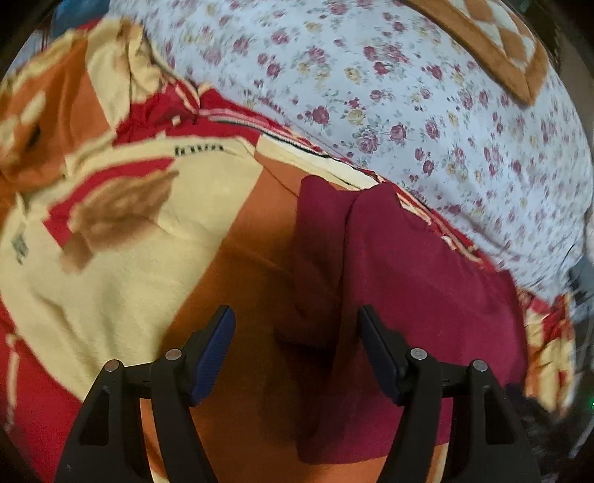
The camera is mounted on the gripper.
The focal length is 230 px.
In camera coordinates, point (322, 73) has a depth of 0.243 m.
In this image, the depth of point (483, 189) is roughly 0.287 m.
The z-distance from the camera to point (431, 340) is 0.132 m.
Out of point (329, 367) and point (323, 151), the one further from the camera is point (323, 151).
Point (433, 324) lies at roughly 0.140 m from the camera.
